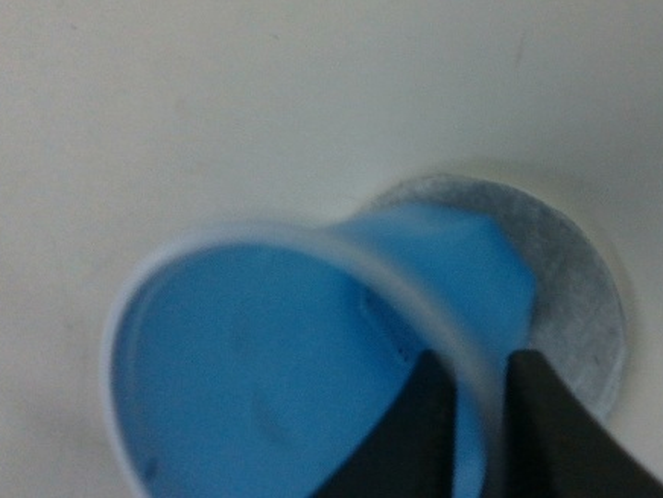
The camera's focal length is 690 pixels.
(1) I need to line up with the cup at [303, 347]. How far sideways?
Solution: left by 39 mm
